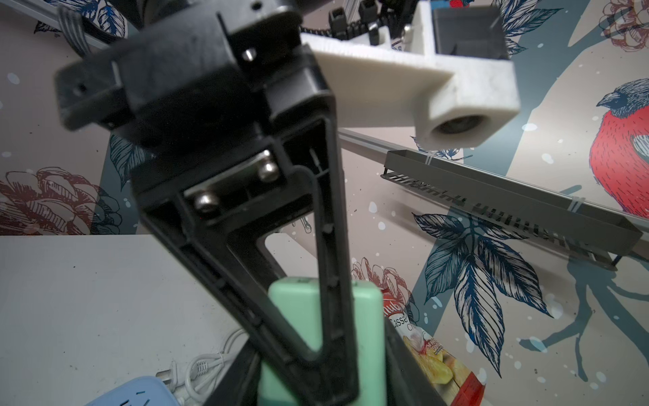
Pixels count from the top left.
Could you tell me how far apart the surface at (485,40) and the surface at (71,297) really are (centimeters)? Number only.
55.0
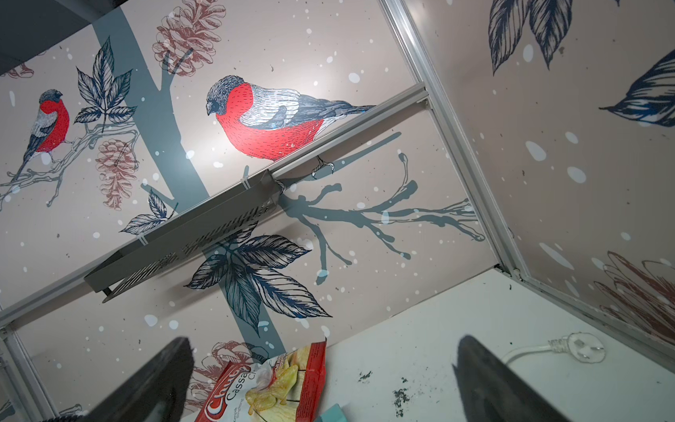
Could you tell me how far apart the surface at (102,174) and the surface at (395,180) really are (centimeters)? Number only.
74.8
